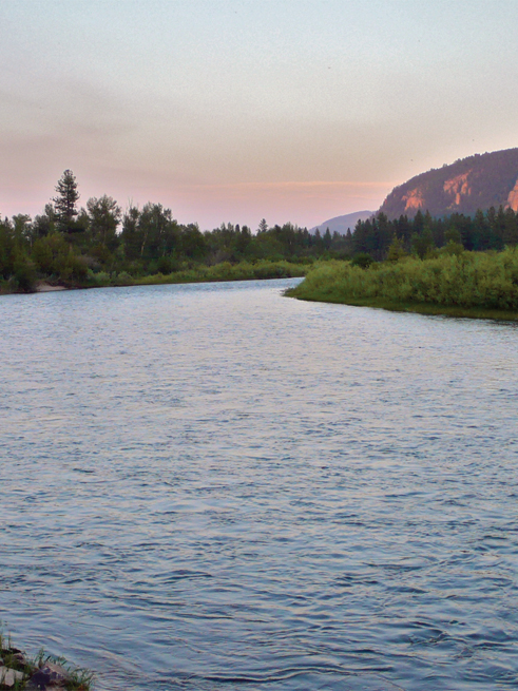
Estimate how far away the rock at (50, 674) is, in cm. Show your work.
Endpoints: (28, 681), (67, 681)
Real size ≈ 36.8 cm
Size in pixels = 67 - 28 = 39 px
Focal length ≈ 830 px
Distance from the camera = focal length * real size / size in pixels = 830 * 36.8 / 39 = 783.2 cm
